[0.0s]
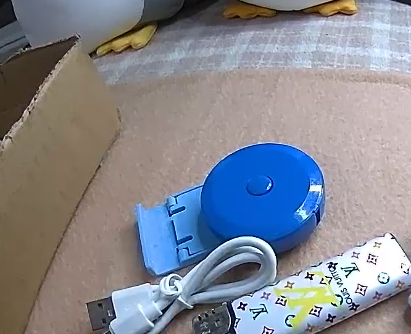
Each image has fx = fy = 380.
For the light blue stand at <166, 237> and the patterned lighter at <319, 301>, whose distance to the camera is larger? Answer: the light blue stand
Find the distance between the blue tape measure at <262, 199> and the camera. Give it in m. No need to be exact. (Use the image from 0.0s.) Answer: ~0.14 metres
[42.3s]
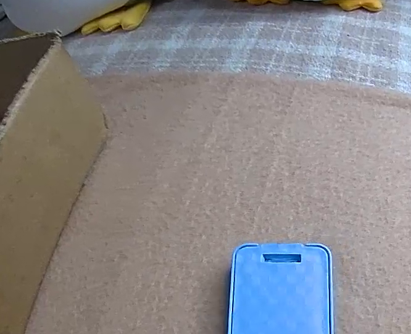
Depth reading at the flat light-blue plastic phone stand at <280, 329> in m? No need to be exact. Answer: ~0.11 metres
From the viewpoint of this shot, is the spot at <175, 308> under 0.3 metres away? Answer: yep
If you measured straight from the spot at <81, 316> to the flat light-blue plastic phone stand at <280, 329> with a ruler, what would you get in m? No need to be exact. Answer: ~0.09 metres
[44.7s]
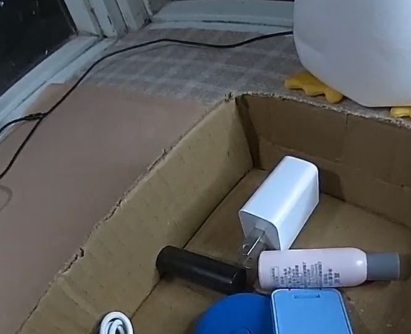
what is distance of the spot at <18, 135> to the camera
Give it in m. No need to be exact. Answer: ~0.45 metres
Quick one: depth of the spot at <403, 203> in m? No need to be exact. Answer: ~0.19 metres
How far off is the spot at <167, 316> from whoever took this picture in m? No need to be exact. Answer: ~0.20 metres
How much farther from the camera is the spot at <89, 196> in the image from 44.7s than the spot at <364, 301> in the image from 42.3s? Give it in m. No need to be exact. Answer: 0.19 metres
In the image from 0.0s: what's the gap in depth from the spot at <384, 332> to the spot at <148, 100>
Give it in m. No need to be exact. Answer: ~0.14 metres
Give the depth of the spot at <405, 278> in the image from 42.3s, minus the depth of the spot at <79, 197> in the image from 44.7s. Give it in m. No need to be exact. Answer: -0.19 metres
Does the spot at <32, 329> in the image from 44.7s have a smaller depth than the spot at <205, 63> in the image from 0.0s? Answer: yep
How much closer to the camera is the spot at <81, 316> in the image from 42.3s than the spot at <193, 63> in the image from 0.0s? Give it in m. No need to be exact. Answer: 0.12 metres
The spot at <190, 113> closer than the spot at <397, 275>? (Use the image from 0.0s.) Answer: nope
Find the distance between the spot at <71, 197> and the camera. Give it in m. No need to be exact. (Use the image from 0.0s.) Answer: ~0.19 metres
